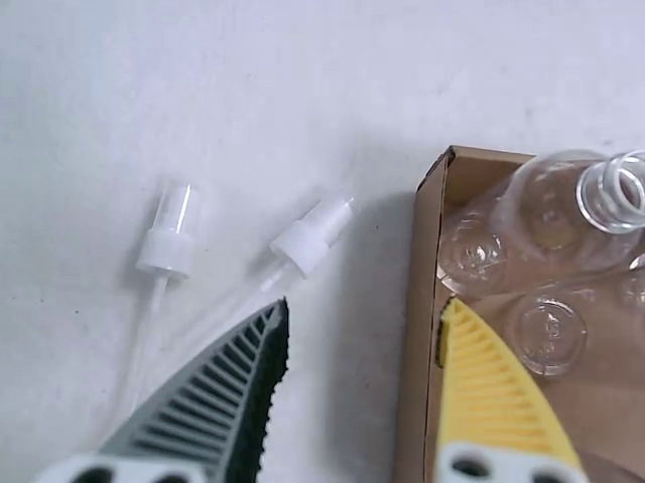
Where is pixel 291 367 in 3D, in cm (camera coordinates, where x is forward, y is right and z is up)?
(21.0, -1.4, -5.8)

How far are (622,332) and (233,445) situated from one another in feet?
0.725

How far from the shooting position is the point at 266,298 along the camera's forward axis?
21.7 cm

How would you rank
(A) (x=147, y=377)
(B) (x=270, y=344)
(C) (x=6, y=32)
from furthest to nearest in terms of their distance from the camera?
(C) (x=6, y=32) → (A) (x=147, y=377) → (B) (x=270, y=344)

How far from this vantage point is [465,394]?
95mm

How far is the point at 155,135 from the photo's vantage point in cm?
23.4

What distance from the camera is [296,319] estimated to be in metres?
0.216

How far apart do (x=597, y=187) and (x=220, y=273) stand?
15.8 cm

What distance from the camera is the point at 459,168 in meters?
0.196

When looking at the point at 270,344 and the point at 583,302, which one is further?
the point at 583,302

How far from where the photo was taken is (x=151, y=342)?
207mm

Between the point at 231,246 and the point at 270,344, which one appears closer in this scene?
the point at 270,344

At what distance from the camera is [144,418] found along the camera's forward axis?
3.33 inches

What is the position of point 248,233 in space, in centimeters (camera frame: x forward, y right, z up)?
(22.4, -3.7, 0.5)

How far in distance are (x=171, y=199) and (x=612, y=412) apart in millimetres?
231

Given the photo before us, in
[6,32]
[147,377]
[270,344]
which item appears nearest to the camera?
[270,344]

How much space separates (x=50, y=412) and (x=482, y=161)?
212 mm

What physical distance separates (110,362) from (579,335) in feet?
0.729

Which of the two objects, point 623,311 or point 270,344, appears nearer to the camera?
point 270,344

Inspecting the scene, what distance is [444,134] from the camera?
0.250 metres

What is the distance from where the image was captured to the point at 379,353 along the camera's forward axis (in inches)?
8.48

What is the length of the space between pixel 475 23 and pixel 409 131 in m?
0.086

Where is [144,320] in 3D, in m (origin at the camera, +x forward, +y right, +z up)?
(0.209, -0.082, -0.035)
